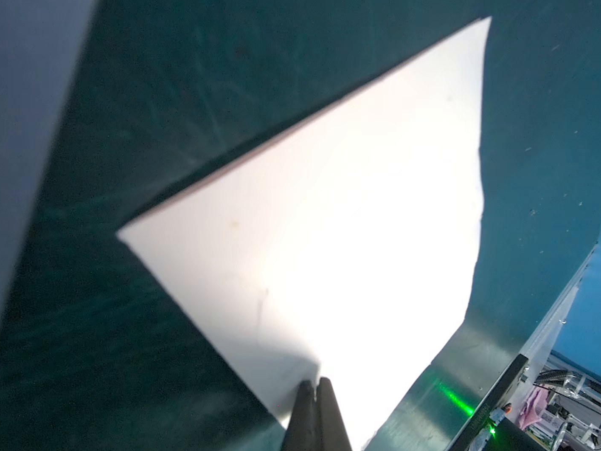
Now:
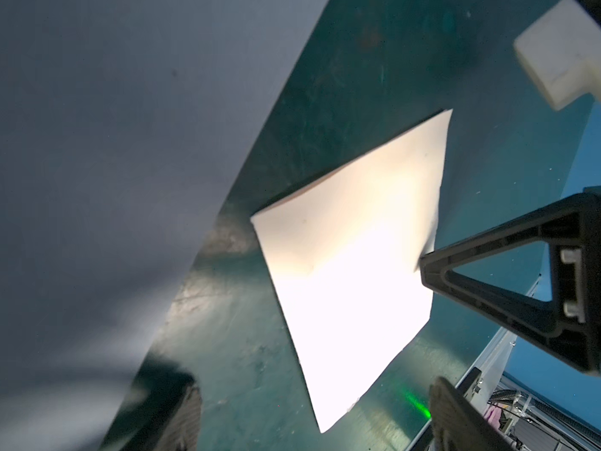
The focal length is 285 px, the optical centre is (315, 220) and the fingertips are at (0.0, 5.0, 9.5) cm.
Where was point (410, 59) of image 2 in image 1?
out of view
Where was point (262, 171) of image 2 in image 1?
[119, 140]
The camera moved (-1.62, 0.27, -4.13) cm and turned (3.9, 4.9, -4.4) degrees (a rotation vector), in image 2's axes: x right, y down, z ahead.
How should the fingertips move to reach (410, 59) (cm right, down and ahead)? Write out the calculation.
Match in image 1: out of view, so can't triangulate
Depth ≈ 10.3 cm
Right of the camera ≈ 3.5 cm
Down from the camera ≈ -5.5 cm
From the fingertips = (right, down, depth) - fingertips = (3.5, -5.5, 10.3) - (0.0, 5.0, 9.5) = (3.5, -10.5, 0.8) cm
Between the fingers? no
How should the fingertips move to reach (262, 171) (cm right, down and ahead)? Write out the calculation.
Match in image 1: (119, 140)
Lens distortion: small
Without the rotation = (119, 140) rotated by (-3.9, -4.9, 4.4) degrees = (92, 140)
Disparity in x = 92 - 262 = -170 px
Pixels from centre = 92 - 315 = -223 px
Depth = (focal length × move right - pixels from centre × move ahead) / disparity = (285 × (-1.62) - (-223) × (-4.13)) / (-170) = (-461.7 - 920.99) / (-170) = -1382.69 / (-170) = 8.1 cm
Right of the camera = (x - centre x) × depth / focal length = (262 - 315) × 8.1 / 285 = -1.5 cm
Down from the camera = (y - centre y) × depth / focal length = (171 - 220) × 8.1 / 285 = -1.4 cm
From the fingertips = (right, down, depth) - fingertips = (-1.5, -1.4, 8.1) - (0.0, 5.0, 9.5) = (-1.5, -6.4, -1.4) cm
Between the fingers? no
